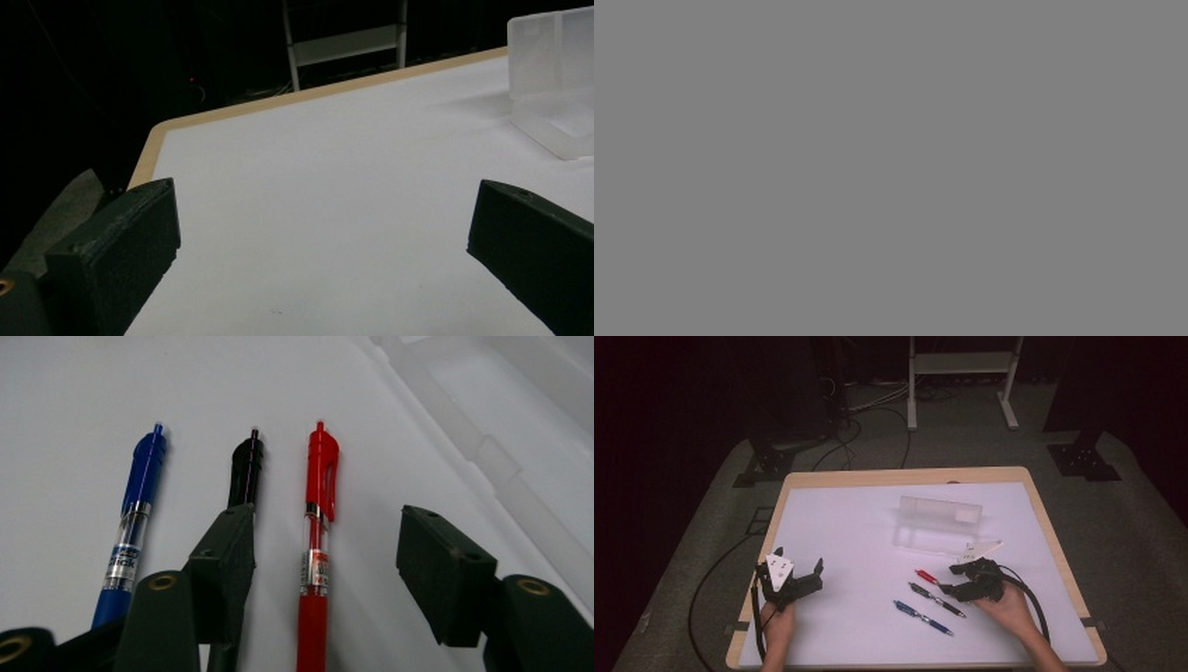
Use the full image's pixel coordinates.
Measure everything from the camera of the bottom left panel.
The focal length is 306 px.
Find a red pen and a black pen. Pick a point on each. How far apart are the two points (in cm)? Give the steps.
Red pen: pixel (315, 538), depth ≈ 13.6 cm
Black pen: pixel (244, 474), depth ≈ 15.5 cm
Difference across the image ≈ 4.6 cm
Depth difference = 15.5 - 13.6 = 1.9 cm
Distance = √(difference across the image² + depth difference²) = √(4.6² + 1.9²) = 5.0 cm
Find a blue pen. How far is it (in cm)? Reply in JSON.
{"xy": [136, 510], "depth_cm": 14.8}
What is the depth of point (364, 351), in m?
0.20
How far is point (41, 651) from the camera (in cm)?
5.2
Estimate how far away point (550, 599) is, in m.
0.06
